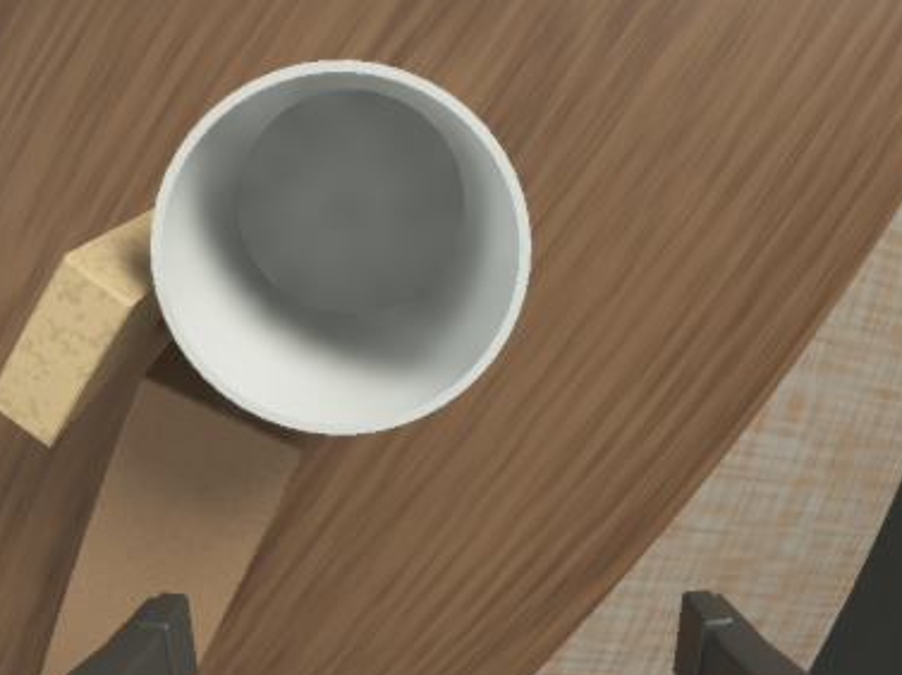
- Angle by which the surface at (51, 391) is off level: 0 degrees
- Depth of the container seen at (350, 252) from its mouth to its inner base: 8.0 centimetres
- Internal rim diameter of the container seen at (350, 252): 7.1 centimetres
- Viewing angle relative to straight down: 18 degrees
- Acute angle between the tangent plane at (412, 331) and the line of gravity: 1 degree
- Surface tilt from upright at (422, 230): 90 degrees
